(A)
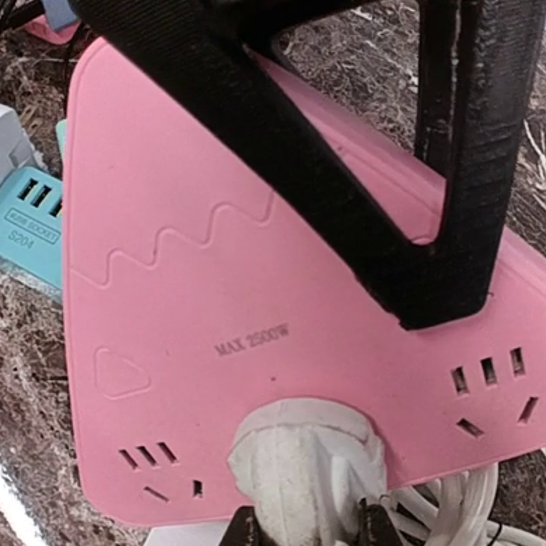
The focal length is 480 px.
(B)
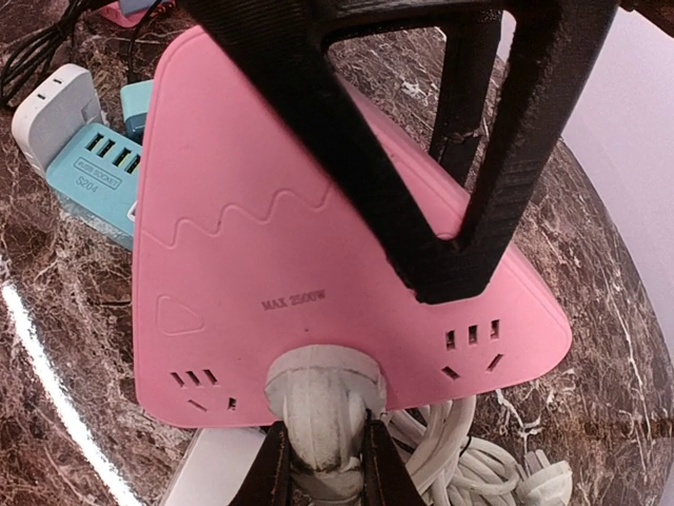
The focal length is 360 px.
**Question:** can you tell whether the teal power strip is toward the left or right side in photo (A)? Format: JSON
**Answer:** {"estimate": "left"}

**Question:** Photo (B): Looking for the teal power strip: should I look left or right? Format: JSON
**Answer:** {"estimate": "left"}

